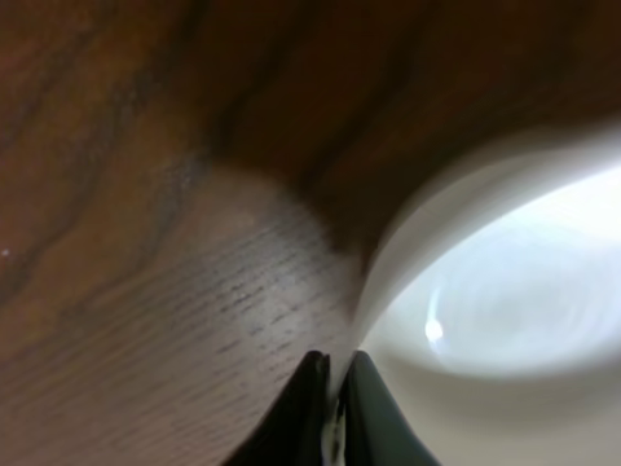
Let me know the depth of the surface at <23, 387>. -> About 14.5 centimetres.
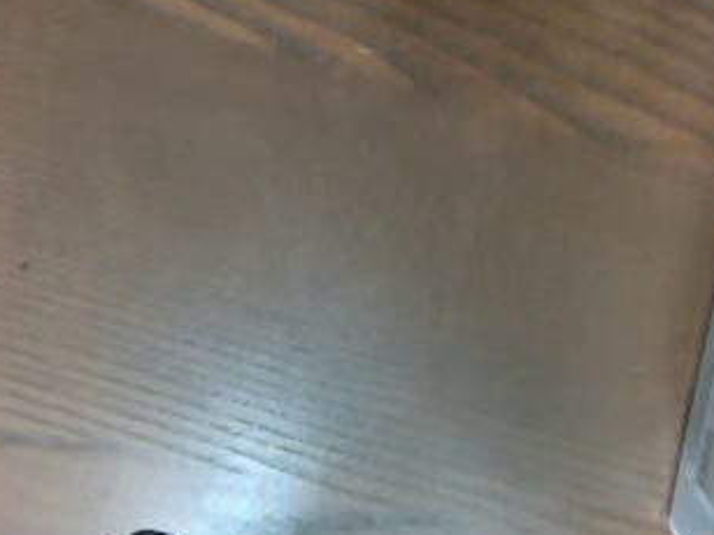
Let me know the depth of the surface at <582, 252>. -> About 32.6 centimetres.
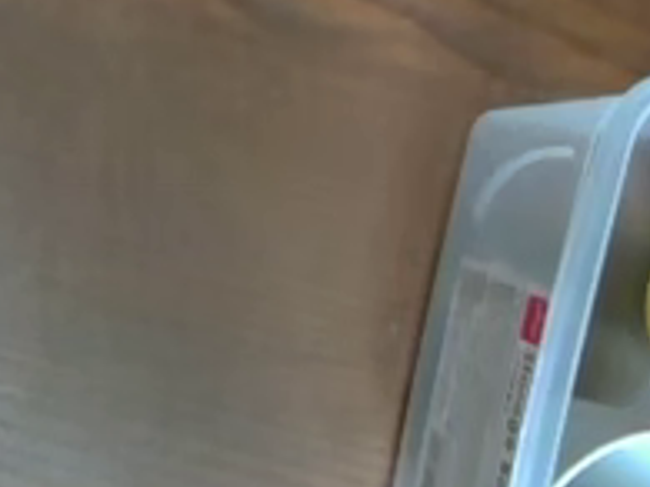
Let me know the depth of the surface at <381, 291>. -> About 36.4 centimetres.
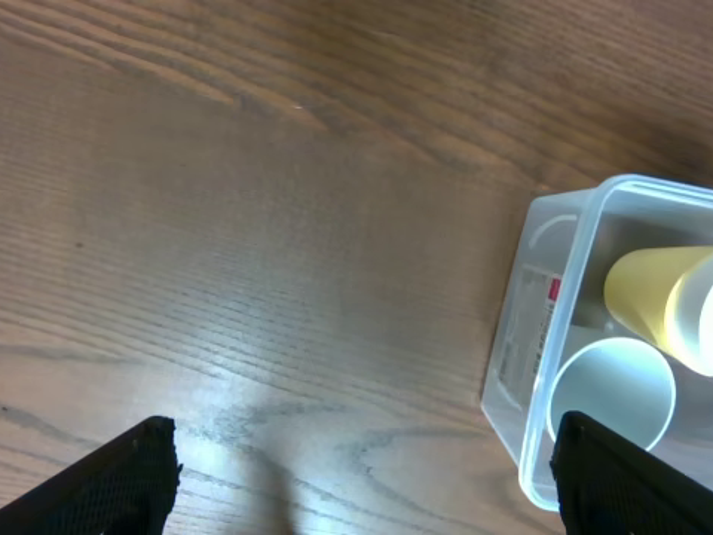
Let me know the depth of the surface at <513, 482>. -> About 36.7 centimetres.
